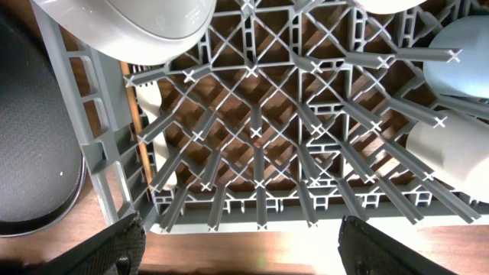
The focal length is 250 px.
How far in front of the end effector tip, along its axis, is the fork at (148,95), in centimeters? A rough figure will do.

20 centimeters

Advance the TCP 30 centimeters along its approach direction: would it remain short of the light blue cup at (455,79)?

no

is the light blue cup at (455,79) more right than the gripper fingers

yes

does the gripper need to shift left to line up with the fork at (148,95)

yes

